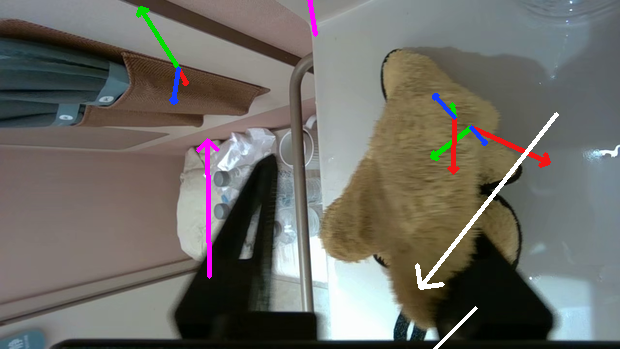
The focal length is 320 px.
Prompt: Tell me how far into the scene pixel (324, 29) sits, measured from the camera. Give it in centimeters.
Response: approximately 28.2 centimetres

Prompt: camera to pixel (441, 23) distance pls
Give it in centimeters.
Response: approximately 21.8 centimetres

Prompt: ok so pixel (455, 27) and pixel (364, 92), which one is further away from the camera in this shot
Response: pixel (364, 92)

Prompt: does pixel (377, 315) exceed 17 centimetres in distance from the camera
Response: yes

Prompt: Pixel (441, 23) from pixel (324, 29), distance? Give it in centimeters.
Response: approximately 10.4 centimetres

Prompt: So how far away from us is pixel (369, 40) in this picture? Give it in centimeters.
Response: approximately 25.3 centimetres

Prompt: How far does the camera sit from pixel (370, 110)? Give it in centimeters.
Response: approximately 25.0 centimetres

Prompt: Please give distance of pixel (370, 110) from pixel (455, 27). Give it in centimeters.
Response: approximately 7.9 centimetres

